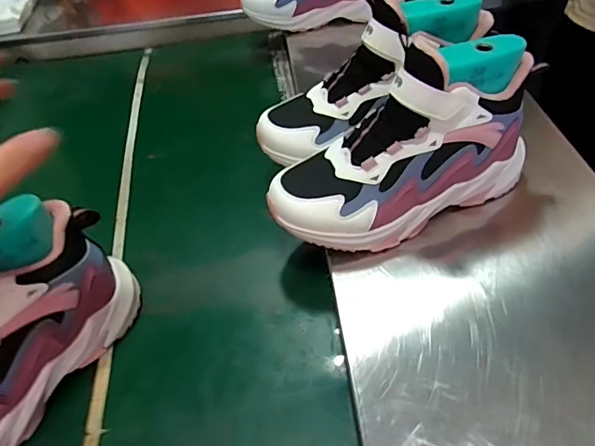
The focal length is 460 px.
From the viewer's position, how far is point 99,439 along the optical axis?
0.389 metres

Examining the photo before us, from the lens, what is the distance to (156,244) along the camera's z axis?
527 millimetres

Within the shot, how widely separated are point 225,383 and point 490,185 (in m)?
0.311

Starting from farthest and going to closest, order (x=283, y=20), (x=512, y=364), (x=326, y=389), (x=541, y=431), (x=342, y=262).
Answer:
(x=283, y=20), (x=342, y=262), (x=326, y=389), (x=512, y=364), (x=541, y=431)

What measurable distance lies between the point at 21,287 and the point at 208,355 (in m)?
0.160

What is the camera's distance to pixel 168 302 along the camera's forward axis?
0.476 m

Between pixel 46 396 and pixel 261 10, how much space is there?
1.970 ft

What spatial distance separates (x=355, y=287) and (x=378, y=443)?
133 millimetres

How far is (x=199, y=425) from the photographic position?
39.0 cm

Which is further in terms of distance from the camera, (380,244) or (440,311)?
(380,244)

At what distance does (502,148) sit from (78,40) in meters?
0.774

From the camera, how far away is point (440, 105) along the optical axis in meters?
0.372

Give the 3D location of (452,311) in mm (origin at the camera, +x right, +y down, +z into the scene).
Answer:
(130, 75, 375)

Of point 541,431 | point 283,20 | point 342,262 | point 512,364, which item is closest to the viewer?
point 541,431

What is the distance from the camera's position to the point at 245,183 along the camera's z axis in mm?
565

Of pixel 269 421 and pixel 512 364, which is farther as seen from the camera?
pixel 269 421

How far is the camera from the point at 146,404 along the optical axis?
16.03 inches

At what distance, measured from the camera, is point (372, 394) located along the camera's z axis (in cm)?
33.9

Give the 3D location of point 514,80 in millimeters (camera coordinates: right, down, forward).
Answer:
(193, -127, 391)

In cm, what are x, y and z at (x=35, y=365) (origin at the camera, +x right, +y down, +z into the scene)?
(-21.0, 11.5, 38.9)

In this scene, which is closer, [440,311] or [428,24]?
[440,311]

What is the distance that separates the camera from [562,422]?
310 millimetres

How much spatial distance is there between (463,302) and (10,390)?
37.0 cm
